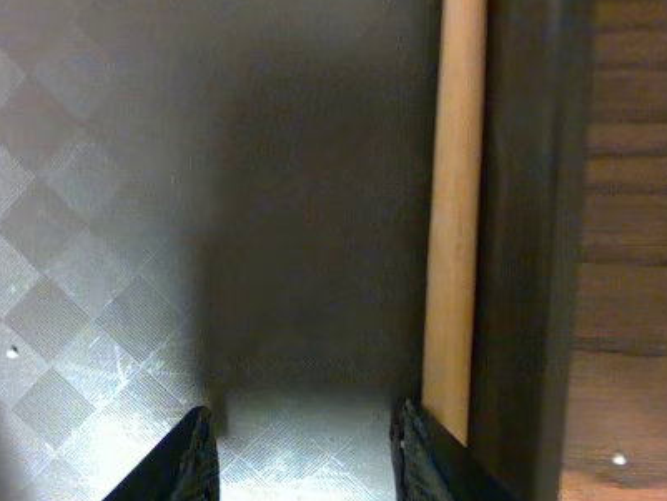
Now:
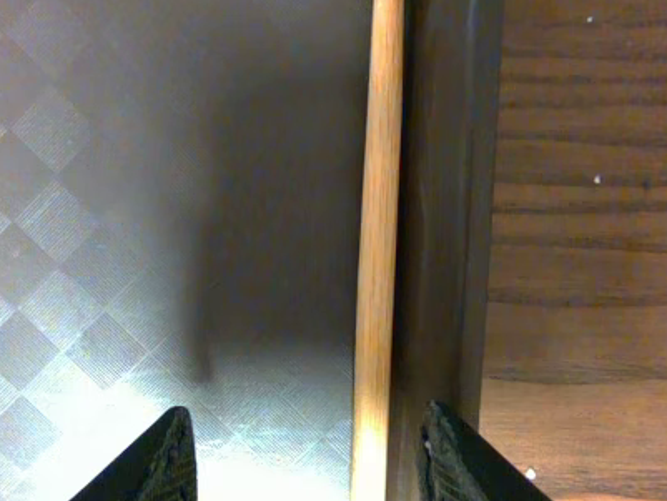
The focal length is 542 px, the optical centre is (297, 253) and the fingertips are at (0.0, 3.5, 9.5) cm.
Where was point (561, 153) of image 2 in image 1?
[662, 85]
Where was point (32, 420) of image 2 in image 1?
[62, 394]
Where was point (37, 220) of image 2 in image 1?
[62, 174]
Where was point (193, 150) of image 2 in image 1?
[232, 92]
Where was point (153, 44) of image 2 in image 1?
out of view
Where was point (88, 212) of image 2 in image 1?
[117, 165]
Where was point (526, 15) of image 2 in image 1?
out of view
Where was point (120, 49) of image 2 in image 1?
out of view
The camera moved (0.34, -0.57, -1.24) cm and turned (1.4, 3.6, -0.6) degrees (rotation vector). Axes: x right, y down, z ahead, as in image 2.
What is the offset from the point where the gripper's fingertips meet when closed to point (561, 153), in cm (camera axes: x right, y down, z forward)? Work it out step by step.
Same point in image 1: (662, 85)
Lens distortion: small
Without the rotation = (662, 85) rotated by (-1.4, -3.6, 0.6) degrees = (614, 109)
Disparity in x = 614 - 561 = 53 px
Pixels from centre = 614 - 297 = 317 px
Depth = (focal length * move right - pixels from centre * move ahead) / disparity = (542 * 0.34 - 317 * (-1.24)) / 53 = (184.28 - (-393.08)) / 53 = 577.36 / 53 = 10.9 cm
Right of the camera = (x - centre x) * depth / focal length = (561 - 297) * 10.9 / 542 = 5.3 cm
Down from the camera = (y - centre y) * depth / focal length = (153 - 253) * 10.9 / 542 = -2.0 cm
From the fingertips = (right, down, depth) - fingertips = (5.3, -2.0, 10.9) - (0.0, 3.5, 9.5) = (5.3, -5.5, 1.4) cm
Between the fingers? no
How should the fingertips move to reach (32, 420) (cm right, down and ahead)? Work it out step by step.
Same point in image 1: (62, 394)
Lens distortion: small
Without the rotation = (62, 394) rotated by (-1.4, -3.6, 0.6) degrees = (17, 410)
Disparity in x = 17 - 32 = -15 px
Pixels from centre = 17 - 297 = -280 px
Depth = (focal length * move right - pixels from centre * move ahead) / disparity = (542 * 0.34 - (-280) * (-1.24)) / (-15) = (184.28 - 347.2) / (-15) = -162.92 / (-15) = 10.9 cm
Right of the camera = (x - centre x) * depth / focal length = (32 - 297) * 10.9 / 542 = -5.3 cm
Down from the camera = (y - centre y) * depth / focal length = (420 - 253) * 10.9 / 542 = 3.4 cm
From the fingertips = (right, down, depth) - fingertips = (-5.3, 3.4, 10.9) - (0.0, 3.5, 9.5) = (-5.3, -0.1, 1.4) cm
Between the fingers? no
